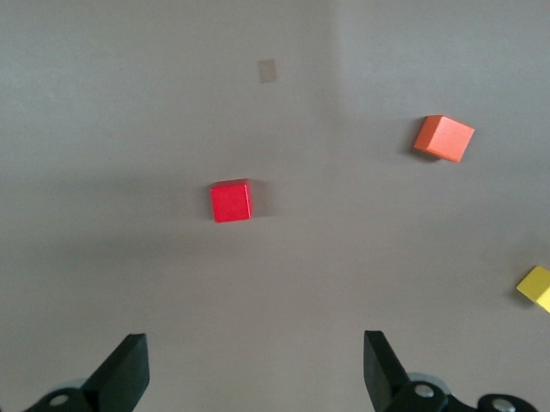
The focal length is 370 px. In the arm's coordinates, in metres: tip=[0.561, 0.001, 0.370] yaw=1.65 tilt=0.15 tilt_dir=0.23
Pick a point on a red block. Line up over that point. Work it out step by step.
Red block: at (231, 196)
Going straight down, the gripper lands at: (268, 184)
Offset right in the image: about -0.049 m
Offset up in the image: about -0.008 m
Image right, in the arm's axes = (cos(yaw), sin(yaw)) = (cos(1.65), sin(1.65)) = (-0.079, 0.997)
Image up, in the arm's axes = (-sin(yaw), cos(yaw)) = (-0.997, -0.079)
Move = offset right * image right + offset up * image up = -0.049 * (-0.079, 0.997) + (-0.008) * (-0.997, -0.079) = (0.012, -0.048) m
Target = tip + move = (0.561, 0.001) + (0.012, -0.048) = (0.573, -0.047) m
Distance to move = sqrt(0.012^2 + (-0.048)^2) = 0.049 m
Lined up already (within 0.02 m)? 0.049 >= 0.02, so no
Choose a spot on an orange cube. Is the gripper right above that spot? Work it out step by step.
Orange cube: at (444, 138)
Going straight down, the gripper lands at: (268, 184)
Offset right in the image: about 0.235 m
Offset up in the image: about 0.063 m
Image right, in the arm's axes = (cos(yaw), sin(yaw)) = (cos(1.65), sin(1.65)) = (-0.079, 0.997)
Image up, in the arm's axes = (-sin(yaw), cos(yaw)) = (-0.997, -0.079)
Move = offset right * image right + offset up * image up = 0.235 * (-0.079, 0.997) + 0.063 * (-0.997, -0.079) = (-0.081, 0.229) m
Target = tip + move = (0.561, 0.001) + (-0.081, 0.229) = (0.480, 0.230) m
Distance to move = sqrt((-0.081)^2 + 0.229^2) = 0.243 m
Lined up (within 0.02 m)? 0.243 >= 0.02, so no
